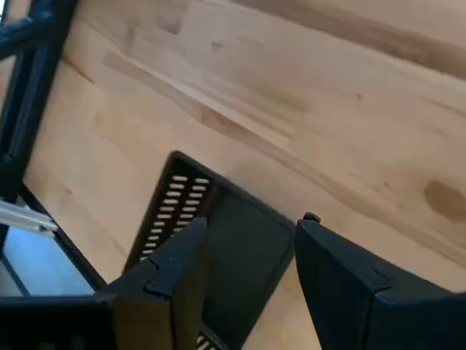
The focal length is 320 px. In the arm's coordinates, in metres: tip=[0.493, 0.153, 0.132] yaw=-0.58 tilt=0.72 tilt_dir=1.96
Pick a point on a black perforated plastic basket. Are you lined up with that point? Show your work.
Black perforated plastic basket: pixel (250, 236)
Going straight down, the gripper lands at: (352, 206)
Error right in the picture ≈ -0.077 m
Error up in the picture ≈ -0.027 m
Picture right, in the arm's axes = (cos(yaw), sin(yaw)) = (cos(-0.58), sin(-0.58)) = (0.836, -0.548)
Picture up, in the arm's axes = (-sin(yaw), cos(yaw)) = (0.548, 0.836)
Move = error right × picture right + error up × picture up = -0.077 × (0.836, -0.548) + (-0.027) × (0.548, 0.836) = (-0.079, 0.020) m
New position = tip + move = (0.493, 0.153) + (-0.079, 0.020) = (0.414, 0.173) m
Length of the move = √((-0.079)² + 0.020²) = 0.081 m
Lined up (within 0.02 m)? 0.081 ≥ 0.02, so no
